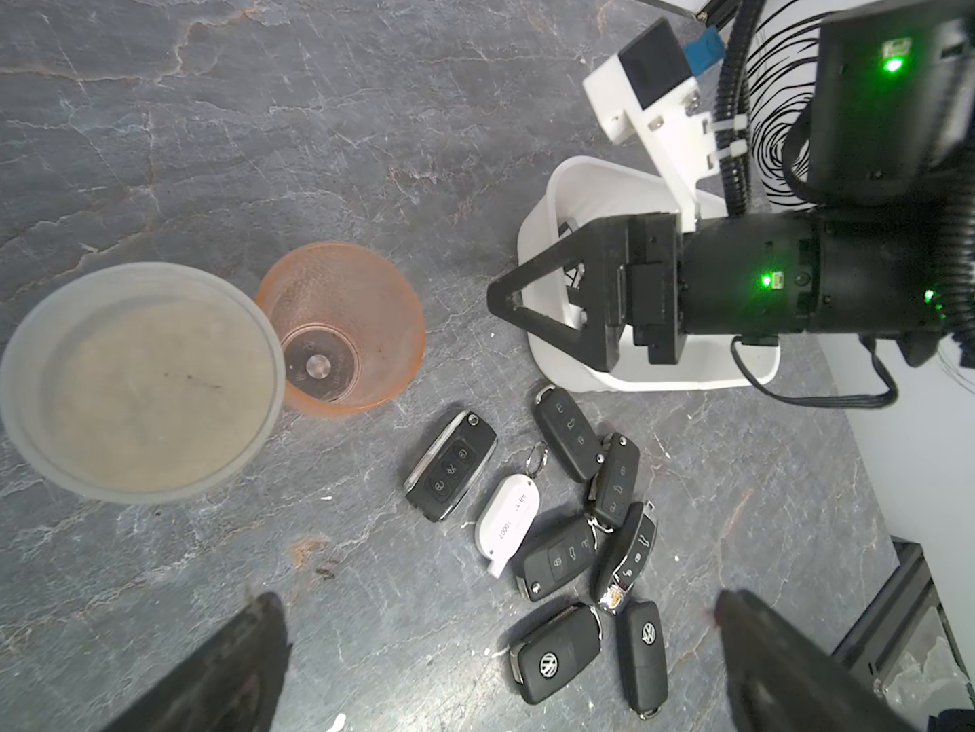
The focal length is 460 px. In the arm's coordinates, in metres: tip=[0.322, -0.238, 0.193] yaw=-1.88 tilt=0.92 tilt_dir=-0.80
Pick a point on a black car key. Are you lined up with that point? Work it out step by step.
Black car key: at (553, 652)
Going straight down, the gripper lands at: (321, 548)
Offset right in the image ≈ 0.140 m
Offset up in the image ≈ -0.060 m
Image right, in the arm's axes = (cos(yaw), sin(yaw)) = (cos(-1.88), sin(-1.88)) = (-0.304, -0.953)
Image up, in the arm's axes = (-sin(yaw), cos(yaw)) = (0.953, -0.304)
Move = offset right * image right + offset up * image up = 0.140 * (-0.304, -0.953) + (-0.060) * (0.953, -0.304) = (-0.100, -0.115) m
New position = tip + move = (0.322, -0.238) + (-0.100, -0.115) = (0.222, -0.353) m
Distance to move = sqrt((-0.100)^2 + (-0.115)^2) = 0.152 m
Lined up (within 0.02 m)? 0.152 >= 0.02, so no
